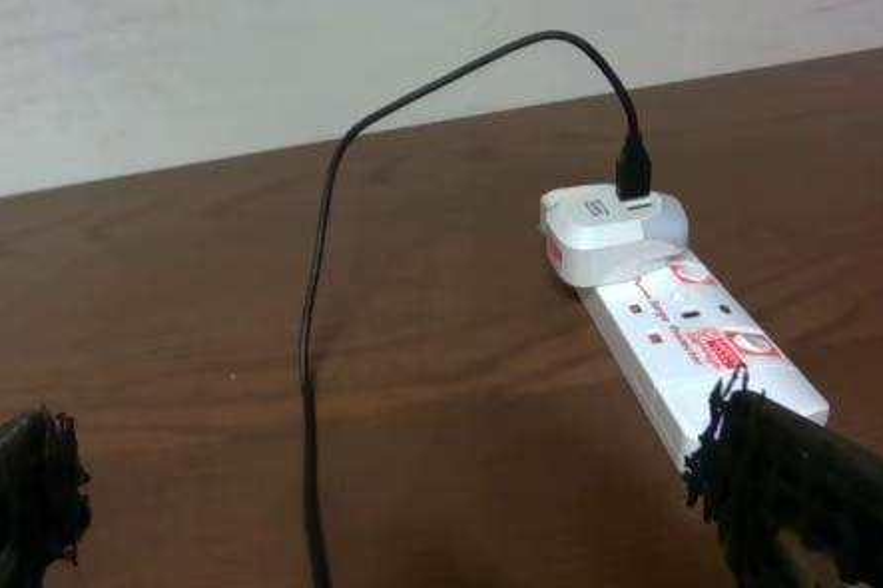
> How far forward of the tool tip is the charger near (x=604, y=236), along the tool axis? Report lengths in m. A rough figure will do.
0.23
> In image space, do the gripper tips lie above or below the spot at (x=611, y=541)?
above
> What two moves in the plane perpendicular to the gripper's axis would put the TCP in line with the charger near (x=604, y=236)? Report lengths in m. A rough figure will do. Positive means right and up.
(+0.12, -0.07)
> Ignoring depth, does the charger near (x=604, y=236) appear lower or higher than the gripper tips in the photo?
higher
